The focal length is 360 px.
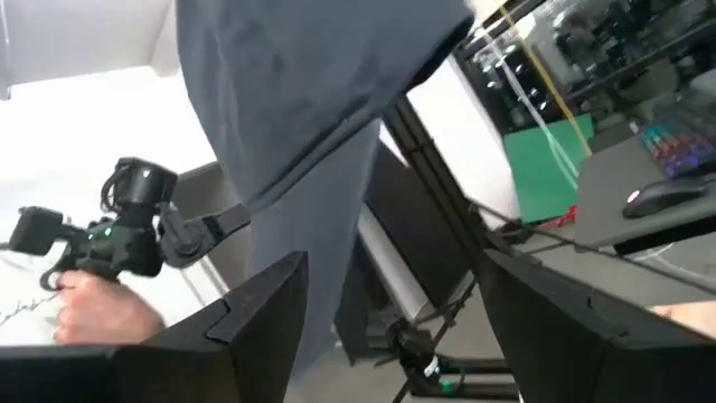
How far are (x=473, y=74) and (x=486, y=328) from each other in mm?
2382

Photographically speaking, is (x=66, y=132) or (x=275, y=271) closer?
(x=275, y=271)

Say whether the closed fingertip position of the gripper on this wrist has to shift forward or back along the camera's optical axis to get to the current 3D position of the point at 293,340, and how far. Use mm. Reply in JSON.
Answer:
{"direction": "back", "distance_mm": 20}

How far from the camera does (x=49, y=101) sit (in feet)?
7.835

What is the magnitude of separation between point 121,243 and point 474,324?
2.469 metres

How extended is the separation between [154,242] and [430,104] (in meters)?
3.092

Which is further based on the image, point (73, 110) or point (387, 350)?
point (73, 110)

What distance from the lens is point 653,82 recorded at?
2.993m

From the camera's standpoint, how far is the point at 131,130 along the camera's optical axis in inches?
102.94

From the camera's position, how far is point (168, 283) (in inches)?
108.83

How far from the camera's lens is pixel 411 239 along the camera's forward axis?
298.2 centimetres

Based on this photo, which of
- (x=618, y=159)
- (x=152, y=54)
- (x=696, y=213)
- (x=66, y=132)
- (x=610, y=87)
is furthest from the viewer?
(x=610, y=87)

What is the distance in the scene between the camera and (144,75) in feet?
8.974

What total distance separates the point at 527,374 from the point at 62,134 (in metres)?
3.118

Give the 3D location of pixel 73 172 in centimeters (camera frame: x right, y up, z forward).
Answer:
(-191.7, 19.3, 235.5)

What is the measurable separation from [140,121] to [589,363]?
3.172 m

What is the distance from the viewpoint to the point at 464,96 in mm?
3512

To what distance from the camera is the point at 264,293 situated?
0.075m

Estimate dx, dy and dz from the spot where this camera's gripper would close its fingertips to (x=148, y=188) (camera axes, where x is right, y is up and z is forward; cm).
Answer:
(-31.6, 3.8, 39.9)

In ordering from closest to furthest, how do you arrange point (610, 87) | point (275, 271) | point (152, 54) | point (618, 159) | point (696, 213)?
point (275, 271)
point (696, 213)
point (618, 159)
point (152, 54)
point (610, 87)

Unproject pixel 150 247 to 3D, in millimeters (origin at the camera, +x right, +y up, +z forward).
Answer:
(-288, -61, 482)

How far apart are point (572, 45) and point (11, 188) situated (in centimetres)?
425.6

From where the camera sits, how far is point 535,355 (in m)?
0.077

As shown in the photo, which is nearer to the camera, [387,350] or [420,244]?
[387,350]

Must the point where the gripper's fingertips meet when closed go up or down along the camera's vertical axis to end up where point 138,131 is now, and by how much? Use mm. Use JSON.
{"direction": "up", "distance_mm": 537}

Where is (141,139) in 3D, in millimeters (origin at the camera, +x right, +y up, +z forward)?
(-1639, 462, 2637)

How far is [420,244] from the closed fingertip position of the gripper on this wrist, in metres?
2.966
